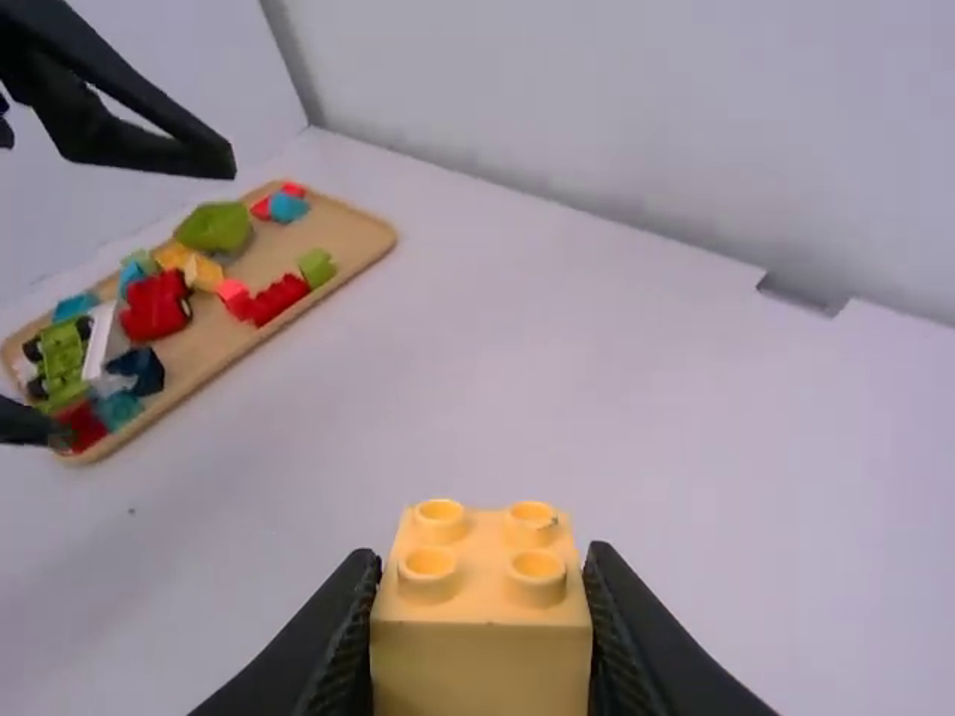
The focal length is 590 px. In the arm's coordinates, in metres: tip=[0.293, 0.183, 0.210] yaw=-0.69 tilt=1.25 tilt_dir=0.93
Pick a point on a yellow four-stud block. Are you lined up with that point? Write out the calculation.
Yellow four-stud block: at (481, 663)
Going straight down, the gripper lands at: (483, 579)
Gap right in the picture ~ -0.001 m
Gap up in the picture ~ -0.013 m
Picture right, in the arm's axes = (cos(yaw), sin(yaw)) = (cos(-0.69), sin(-0.69)) = (0.771, -0.637)
Picture up, in the arm's axes = (-sin(yaw), cos(yaw)) = (0.637, 0.771)
Move = gap right * picture right + gap up * picture up = -0.001 * (0.771, -0.637) + (-0.013) * (0.637, 0.771) = (-0.009, -0.009) m
Target = tip + move = (0.293, 0.183) + (-0.009, -0.009) = (0.284, 0.174) m
Length of the move = sqrt((-0.009)**2 + (-0.009)**2) = 0.013 m
Lined up (within 0.02 m)? 0.013 < 0.02, so yes
